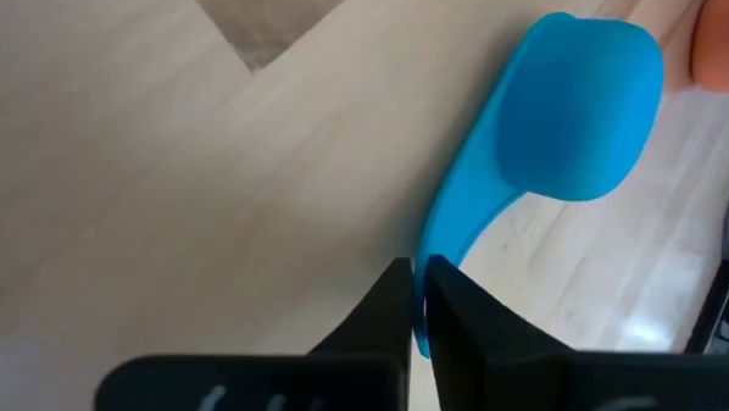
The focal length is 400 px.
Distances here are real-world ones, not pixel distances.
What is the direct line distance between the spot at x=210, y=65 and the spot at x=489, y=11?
Just about 9.3 centimetres.
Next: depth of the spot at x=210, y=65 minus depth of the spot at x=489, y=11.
Depth difference is -4.9 centimetres.
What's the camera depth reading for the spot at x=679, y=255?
The camera is 37.8 centimetres from the spot at x=679, y=255.
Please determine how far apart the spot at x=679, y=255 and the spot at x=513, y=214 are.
They're about 33.0 centimetres apart.
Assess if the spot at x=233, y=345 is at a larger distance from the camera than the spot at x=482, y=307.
Yep
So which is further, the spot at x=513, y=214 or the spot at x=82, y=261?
Looks like the spot at x=513, y=214.
